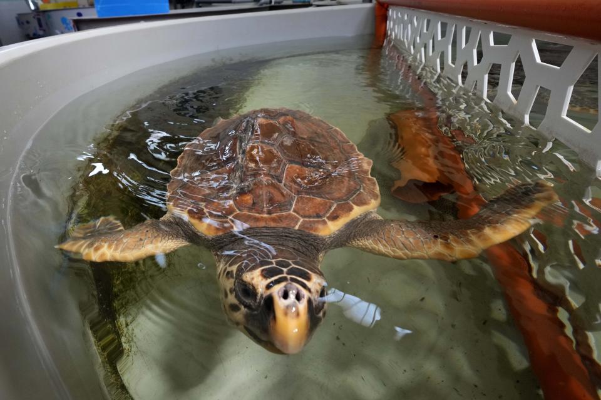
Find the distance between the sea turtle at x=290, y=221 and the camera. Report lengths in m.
Approximately 0.542 meters.
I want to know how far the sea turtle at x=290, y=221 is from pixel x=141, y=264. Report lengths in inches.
Just about 9.1 inches.
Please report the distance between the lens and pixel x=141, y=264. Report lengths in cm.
It's roughly 56.8 centimeters from the lens.
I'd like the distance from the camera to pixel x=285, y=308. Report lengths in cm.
Roughly 38.8 centimeters.
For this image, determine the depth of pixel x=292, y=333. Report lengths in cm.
Maybe 38.4 centimeters.
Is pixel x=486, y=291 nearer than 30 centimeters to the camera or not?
no
